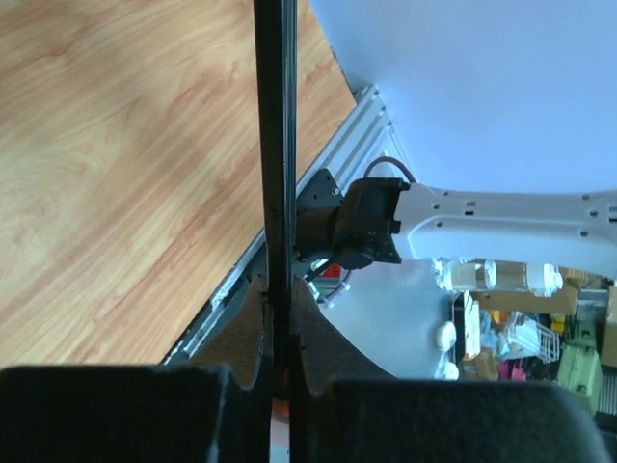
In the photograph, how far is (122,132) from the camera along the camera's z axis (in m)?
0.357

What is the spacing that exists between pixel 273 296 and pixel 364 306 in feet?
1.779

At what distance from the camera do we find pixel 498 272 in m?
0.765

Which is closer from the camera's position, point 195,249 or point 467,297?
point 195,249

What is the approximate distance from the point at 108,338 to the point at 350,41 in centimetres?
54.8

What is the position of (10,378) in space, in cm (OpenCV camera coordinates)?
(-2.4, 1.2, 3.2)

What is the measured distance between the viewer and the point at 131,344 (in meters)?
0.353

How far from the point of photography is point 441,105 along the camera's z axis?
66.2cm

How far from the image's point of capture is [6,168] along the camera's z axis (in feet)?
0.941

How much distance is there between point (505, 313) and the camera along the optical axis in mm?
3759

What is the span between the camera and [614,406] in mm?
3658

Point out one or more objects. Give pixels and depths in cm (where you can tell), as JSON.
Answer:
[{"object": "metal rail", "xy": [333, 164], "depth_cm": 59.6}, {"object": "shaft", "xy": [276, 145]}]

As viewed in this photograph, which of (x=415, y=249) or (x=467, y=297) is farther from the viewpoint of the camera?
(x=467, y=297)

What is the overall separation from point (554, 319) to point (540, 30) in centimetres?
410.5

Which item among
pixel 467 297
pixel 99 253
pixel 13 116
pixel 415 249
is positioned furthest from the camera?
pixel 467 297

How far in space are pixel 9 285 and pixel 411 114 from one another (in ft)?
1.997

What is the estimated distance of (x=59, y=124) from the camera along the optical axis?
316mm

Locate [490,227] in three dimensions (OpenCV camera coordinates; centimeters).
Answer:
(15.7, -0.4, 36.9)
